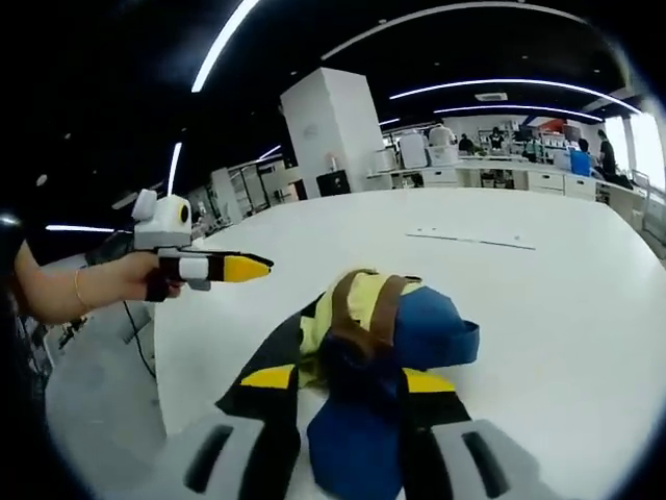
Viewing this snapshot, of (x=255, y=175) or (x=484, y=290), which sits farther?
(x=255, y=175)

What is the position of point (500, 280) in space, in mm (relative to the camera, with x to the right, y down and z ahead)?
(225, 19, 259)

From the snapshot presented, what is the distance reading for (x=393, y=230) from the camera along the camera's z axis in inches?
21.16

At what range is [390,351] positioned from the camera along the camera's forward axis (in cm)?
15.3

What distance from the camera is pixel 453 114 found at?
187.31 inches

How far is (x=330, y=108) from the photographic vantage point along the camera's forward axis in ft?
7.317

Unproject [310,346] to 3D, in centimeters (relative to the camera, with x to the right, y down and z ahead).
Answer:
(-3.1, 7.3, 19.4)

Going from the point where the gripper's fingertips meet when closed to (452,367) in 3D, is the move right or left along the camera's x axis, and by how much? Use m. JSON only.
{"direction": "right", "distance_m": 0.091}

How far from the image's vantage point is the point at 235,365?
0.239 m

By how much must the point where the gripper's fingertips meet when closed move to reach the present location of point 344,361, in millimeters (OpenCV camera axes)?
(-10, 19, 34)

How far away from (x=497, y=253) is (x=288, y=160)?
11.365 ft

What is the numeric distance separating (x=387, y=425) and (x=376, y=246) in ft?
1.235

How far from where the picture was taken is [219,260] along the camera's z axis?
19.1 centimetres

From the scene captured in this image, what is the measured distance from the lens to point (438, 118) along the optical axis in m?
5.096

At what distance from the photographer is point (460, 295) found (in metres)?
0.259

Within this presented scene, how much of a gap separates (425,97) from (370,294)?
6382 mm

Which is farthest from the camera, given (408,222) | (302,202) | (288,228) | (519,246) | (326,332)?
(302,202)

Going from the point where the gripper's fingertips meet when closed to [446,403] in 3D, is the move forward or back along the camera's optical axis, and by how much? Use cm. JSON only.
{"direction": "back", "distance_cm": 5.9}

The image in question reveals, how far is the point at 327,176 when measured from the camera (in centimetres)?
253.9

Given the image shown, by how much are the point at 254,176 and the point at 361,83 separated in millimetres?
4408

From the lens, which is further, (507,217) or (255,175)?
(255,175)

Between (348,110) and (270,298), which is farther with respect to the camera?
(348,110)

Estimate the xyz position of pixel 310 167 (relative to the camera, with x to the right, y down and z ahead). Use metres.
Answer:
(-0.467, -1.421, 2.852)

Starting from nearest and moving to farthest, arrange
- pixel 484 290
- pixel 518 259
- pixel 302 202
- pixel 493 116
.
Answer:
pixel 484 290
pixel 518 259
pixel 302 202
pixel 493 116

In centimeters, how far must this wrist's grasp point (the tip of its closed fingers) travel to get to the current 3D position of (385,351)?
3.3

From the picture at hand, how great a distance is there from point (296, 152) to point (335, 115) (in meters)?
0.920

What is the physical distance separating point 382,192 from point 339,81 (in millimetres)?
2378
